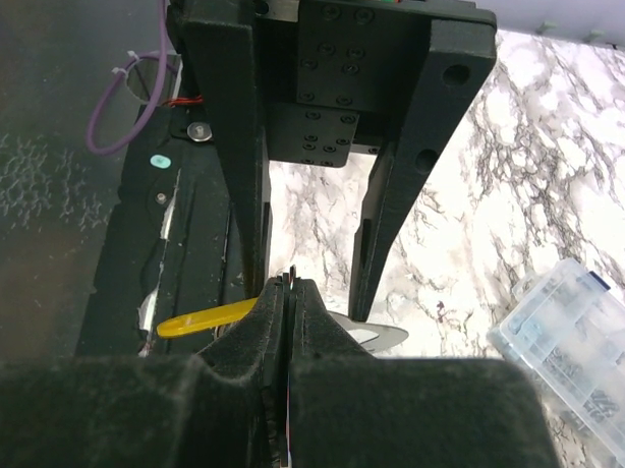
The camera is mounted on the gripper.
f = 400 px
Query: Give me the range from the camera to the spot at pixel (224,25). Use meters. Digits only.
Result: 0.111
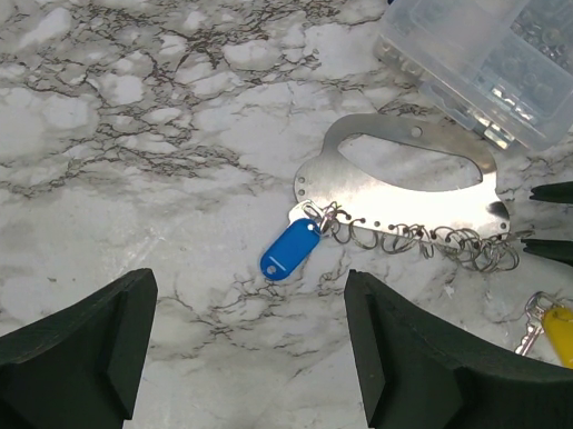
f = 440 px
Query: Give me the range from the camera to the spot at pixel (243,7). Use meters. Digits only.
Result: 0.312
